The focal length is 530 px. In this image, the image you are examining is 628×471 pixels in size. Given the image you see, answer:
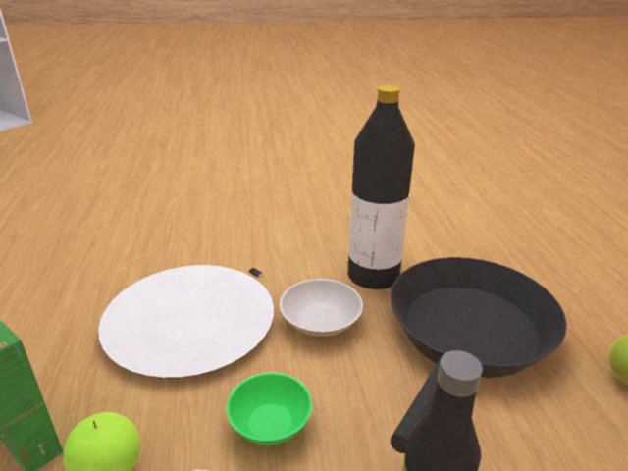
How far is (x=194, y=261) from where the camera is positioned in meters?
0.91

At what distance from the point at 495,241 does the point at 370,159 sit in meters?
0.37

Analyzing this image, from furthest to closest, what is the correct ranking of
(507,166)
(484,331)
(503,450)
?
(507,166)
(484,331)
(503,450)

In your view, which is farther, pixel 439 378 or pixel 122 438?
pixel 122 438

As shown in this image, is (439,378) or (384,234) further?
(384,234)

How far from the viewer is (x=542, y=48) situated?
7.922 feet

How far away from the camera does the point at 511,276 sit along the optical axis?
81.6 cm

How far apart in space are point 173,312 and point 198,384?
15.0cm

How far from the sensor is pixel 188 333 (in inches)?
29.40

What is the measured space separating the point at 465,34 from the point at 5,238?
2410 mm

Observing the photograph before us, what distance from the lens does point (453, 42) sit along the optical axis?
98.88 inches

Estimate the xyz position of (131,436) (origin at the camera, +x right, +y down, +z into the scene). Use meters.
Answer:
(-0.188, 0.207, 0.543)

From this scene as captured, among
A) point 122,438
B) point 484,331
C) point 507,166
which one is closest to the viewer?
point 122,438

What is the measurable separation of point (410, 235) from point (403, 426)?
0.50 m

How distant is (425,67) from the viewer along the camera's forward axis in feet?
6.88

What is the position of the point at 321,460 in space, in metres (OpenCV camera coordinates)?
(0.008, 0.248, 0.578)

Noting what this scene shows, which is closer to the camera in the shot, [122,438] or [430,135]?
[122,438]

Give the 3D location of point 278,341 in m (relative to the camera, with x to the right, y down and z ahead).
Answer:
(-0.050, 0.150, 0.739)

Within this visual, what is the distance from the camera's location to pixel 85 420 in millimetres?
544

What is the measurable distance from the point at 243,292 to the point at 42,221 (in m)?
0.48

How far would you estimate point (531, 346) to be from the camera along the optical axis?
2.390 feet

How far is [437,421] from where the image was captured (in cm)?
40.5

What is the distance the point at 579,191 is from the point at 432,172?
320 millimetres
